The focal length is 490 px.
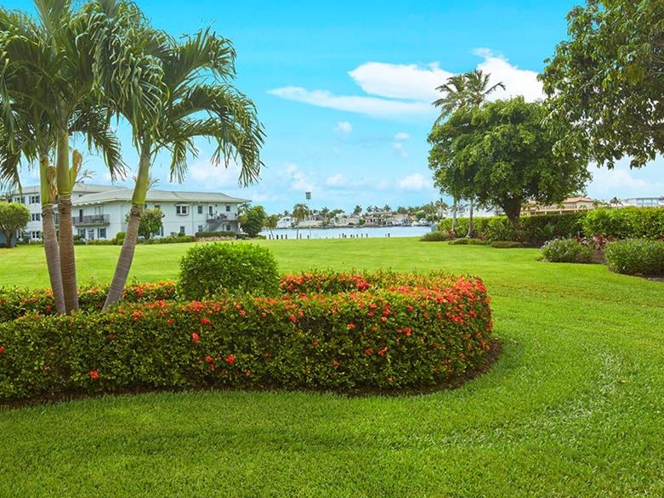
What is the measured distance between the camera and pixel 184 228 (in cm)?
5509

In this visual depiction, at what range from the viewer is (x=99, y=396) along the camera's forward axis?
171 inches

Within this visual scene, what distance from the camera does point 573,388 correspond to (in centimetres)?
500

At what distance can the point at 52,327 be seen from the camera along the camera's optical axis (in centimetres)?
427

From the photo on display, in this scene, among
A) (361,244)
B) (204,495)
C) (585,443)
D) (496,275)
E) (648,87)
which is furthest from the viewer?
(361,244)

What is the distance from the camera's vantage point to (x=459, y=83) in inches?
1521

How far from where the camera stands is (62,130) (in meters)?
5.46

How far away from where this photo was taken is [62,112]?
213 inches

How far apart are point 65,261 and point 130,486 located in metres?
3.68

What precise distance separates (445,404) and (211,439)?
2106mm

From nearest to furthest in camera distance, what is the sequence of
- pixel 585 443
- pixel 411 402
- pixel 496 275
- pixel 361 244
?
pixel 585 443, pixel 411 402, pixel 496 275, pixel 361 244

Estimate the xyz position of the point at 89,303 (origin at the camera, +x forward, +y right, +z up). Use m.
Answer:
(6.52, -3.37, -0.76)

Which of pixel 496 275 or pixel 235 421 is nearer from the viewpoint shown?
pixel 235 421

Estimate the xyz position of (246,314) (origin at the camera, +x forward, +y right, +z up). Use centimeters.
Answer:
(478, -85, -65)

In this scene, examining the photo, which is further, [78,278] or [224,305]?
[78,278]

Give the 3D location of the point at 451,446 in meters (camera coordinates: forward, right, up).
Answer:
(3.66, 0.87, -1.44)

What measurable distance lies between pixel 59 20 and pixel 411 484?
5.77 metres

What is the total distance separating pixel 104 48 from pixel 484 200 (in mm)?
28343

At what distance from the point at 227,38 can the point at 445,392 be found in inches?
187

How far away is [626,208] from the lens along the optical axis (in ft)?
68.7

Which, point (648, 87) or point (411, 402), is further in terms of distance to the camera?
point (648, 87)

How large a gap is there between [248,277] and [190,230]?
5131 centimetres

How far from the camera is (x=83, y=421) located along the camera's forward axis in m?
3.78
